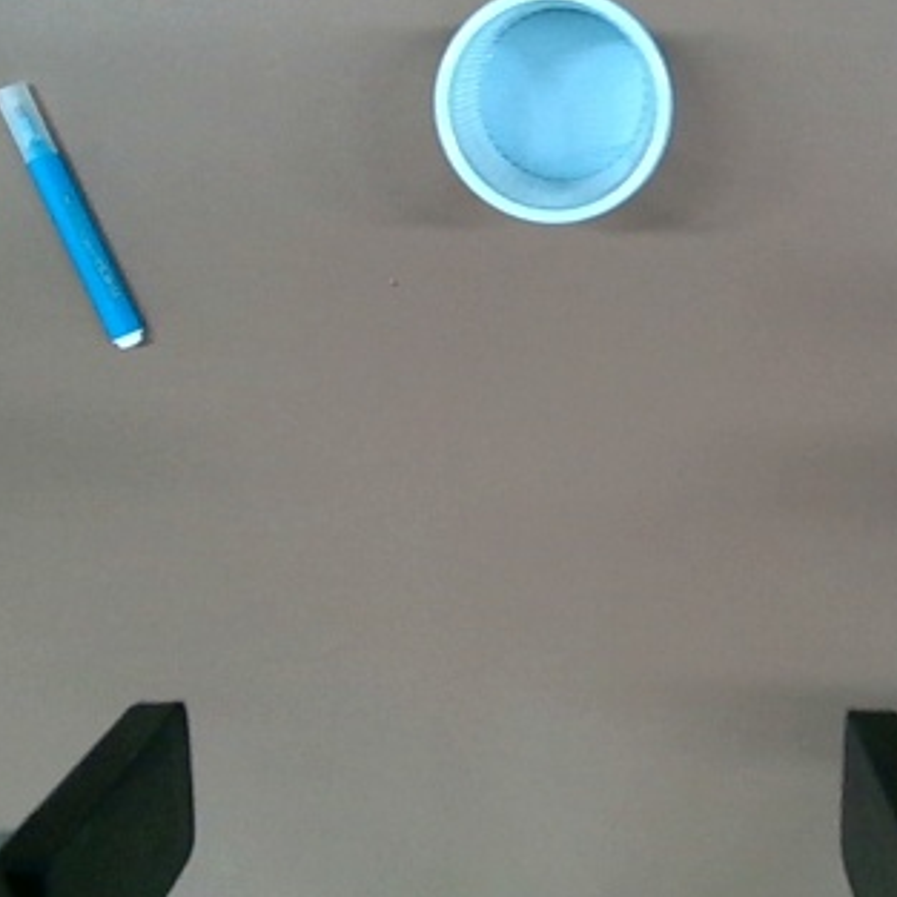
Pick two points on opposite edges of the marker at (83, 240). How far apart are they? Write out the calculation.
Real size ≈ 13.4 cm
Endpoints: (11, 87), (133, 346)
Size in pixels = √((133 − 11)² + (346 − 87)²) = 286 px
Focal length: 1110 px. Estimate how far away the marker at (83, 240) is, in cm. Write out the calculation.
Distance = focal length × real size ÷ size in pixels = 1110 × 13.4 ÷ 286 = 52.0 cm
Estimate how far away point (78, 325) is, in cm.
54.9
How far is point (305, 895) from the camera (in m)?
0.633
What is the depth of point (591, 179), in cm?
50.2
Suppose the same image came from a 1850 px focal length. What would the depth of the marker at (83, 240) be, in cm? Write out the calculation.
Distance = focal length × real size ÷ size in pixels = 1850 × 13.4 ÷ 286 = 86.7 cm
